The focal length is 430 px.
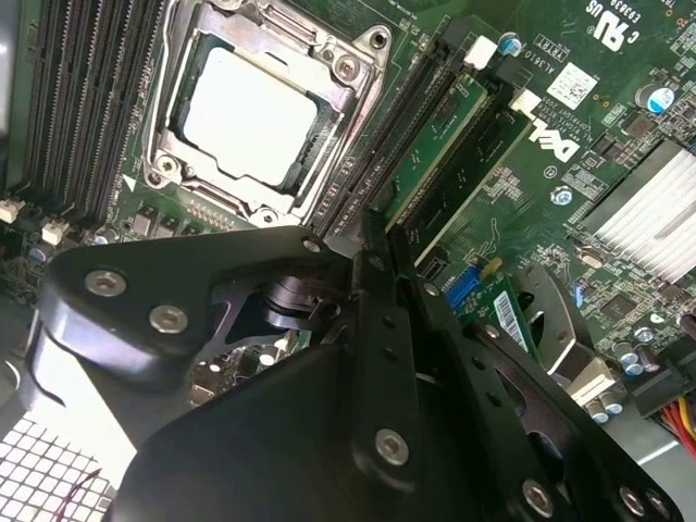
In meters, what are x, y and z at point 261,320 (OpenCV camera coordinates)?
(-0.021, 0.016, 0.109)

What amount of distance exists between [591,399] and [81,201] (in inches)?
10.74

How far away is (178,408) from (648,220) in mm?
172

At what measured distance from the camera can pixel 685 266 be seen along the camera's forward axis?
0.17 metres

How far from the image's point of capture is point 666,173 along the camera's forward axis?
0.15m

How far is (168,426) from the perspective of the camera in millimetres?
61

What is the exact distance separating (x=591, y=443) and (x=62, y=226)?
0.21 m

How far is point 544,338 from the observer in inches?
5.45

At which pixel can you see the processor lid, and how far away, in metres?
(251,114), 0.160 metres

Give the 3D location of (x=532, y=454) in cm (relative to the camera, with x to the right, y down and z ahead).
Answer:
(3.3, 3.5, 7.6)

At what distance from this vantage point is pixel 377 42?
14.9cm

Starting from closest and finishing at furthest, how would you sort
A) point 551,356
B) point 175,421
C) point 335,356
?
point 175,421 < point 335,356 < point 551,356

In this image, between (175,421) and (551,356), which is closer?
(175,421)

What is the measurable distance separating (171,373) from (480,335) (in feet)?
0.27

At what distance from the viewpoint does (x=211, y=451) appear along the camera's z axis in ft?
0.20

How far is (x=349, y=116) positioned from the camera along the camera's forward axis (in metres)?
0.16

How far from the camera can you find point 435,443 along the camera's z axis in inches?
3.05

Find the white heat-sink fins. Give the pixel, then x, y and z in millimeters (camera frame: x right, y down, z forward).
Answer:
(653,213), at (114, -16, 159)

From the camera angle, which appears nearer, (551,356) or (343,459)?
(343,459)
